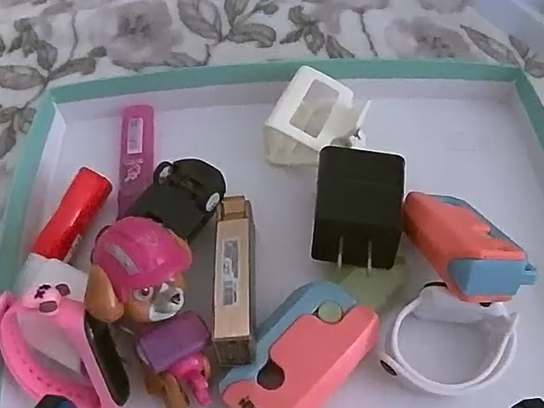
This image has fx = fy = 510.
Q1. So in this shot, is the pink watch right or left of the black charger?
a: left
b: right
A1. a

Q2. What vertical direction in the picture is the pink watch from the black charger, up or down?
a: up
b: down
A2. b

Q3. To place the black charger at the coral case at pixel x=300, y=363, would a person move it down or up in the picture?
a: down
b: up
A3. a

